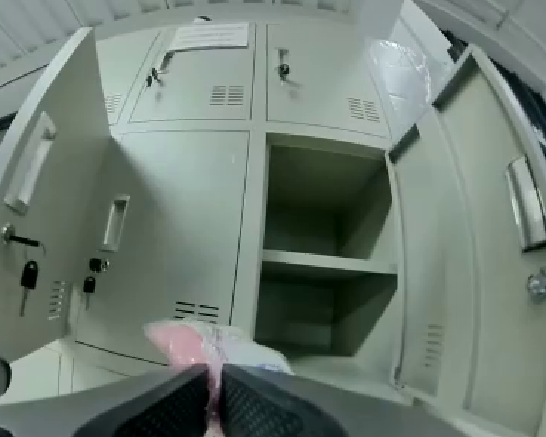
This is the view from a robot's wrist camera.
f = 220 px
Quick one: the spot at pixel (132,400) or the open locker at (323,199), which is farther out from the camera? -> the open locker at (323,199)
For this image, determine the depth of the packet at (197,344). (Unit: inches) -> about 4.4 inches
what is distance of the spot at pixel (123,219) to the camera
(Unit: inches) -> about 12.8 inches
The spot at pixel (130,64) is further than the spot at pixel (234,325) by how much, in inches? -> about 7.2 inches
At what distance from the camera does the spot at pixel (320,402) appear, in inches? -> about 2.3 inches
